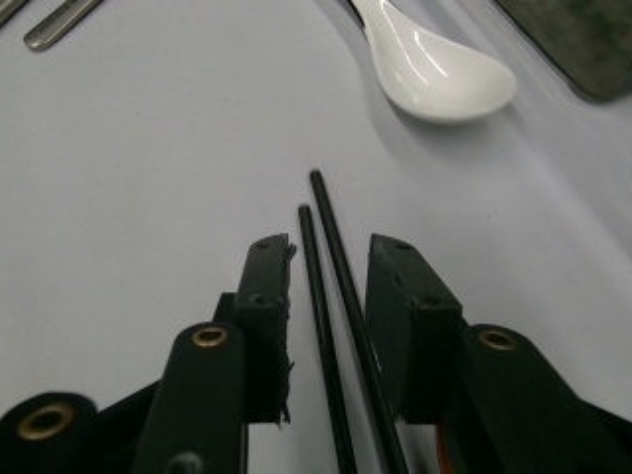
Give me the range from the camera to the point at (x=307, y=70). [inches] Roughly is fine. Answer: About 7 inches.
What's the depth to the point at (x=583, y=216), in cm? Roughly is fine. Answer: About 15 centimeters from the camera.
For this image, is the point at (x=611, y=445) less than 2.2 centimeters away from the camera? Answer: no
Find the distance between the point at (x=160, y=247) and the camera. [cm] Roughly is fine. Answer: The point at (x=160, y=247) sits about 15 centimeters away.
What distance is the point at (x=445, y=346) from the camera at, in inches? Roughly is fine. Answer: That's 3 inches.
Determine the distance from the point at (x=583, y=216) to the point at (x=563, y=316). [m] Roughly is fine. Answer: My estimate is 0.04 meters.
